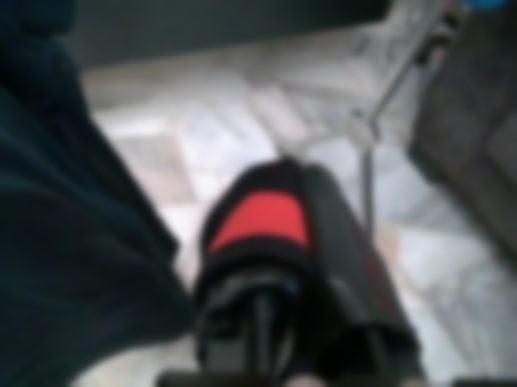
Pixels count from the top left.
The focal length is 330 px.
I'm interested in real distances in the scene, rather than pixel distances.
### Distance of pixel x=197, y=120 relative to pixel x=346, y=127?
Pixel x=346, y=127 and pixel x=197, y=120 sit about 53.9 centimeters from each other.

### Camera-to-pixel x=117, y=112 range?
The distance from the camera to pixel x=117, y=112 is 102.4 centimeters.

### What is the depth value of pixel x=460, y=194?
Pixel x=460, y=194 is at a depth of 93.4 centimeters.

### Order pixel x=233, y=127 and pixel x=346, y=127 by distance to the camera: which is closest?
Measured from the camera, the closer of pixel x=233, y=127 and pixel x=346, y=127 is pixel x=346, y=127.

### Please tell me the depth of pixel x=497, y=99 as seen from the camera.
In this image, the depth of pixel x=497, y=99 is roughly 65.9 centimeters.

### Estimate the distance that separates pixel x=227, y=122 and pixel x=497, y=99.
The 3D distance between pixel x=227, y=122 and pixel x=497, y=99 comes to 69.0 centimeters.

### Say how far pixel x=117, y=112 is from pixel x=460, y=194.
distance from pixel x=117, y=112 to pixel x=460, y=194 is roughly 106.0 centimeters

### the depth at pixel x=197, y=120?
From the viewpoint of this photo, pixel x=197, y=120 is 102.2 centimeters away.

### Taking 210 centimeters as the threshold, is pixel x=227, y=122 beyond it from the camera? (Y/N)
N

